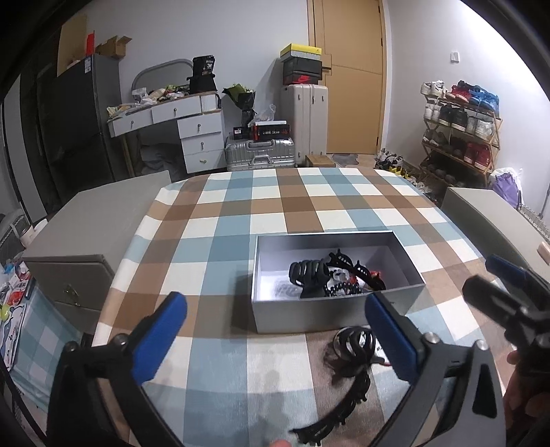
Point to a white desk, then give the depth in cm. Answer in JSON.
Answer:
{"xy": [179, 124], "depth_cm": 131.9}

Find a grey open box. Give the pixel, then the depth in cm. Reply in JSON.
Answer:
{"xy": [265, 311], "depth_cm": 18.6}

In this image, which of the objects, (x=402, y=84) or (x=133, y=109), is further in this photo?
(x=402, y=84)

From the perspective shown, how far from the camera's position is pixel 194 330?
0.22 m

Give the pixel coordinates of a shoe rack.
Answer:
[461, 134]

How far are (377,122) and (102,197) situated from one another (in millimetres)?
2563

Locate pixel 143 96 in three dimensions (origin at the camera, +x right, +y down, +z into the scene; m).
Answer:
(-1.055, -1.108, 1.176)

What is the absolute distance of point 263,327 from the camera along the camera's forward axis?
206 mm

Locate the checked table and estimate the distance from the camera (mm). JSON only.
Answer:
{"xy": [275, 206], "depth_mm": 434}

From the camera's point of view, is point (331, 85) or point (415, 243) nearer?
point (415, 243)

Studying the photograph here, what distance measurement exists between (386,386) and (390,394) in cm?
1.1

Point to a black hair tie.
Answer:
(354,344)

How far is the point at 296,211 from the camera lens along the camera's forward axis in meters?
0.41

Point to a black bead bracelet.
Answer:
(342, 288)

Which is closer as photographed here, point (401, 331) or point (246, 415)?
point (401, 331)

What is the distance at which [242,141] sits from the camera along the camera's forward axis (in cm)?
136.3

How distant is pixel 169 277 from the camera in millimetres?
282

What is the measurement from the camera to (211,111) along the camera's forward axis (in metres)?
1.35

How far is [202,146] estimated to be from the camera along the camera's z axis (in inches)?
58.48

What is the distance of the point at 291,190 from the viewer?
490mm

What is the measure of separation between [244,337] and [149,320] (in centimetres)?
15.8

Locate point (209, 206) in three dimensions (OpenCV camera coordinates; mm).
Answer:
(-145, -63, 446)

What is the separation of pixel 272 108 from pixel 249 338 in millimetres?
1716
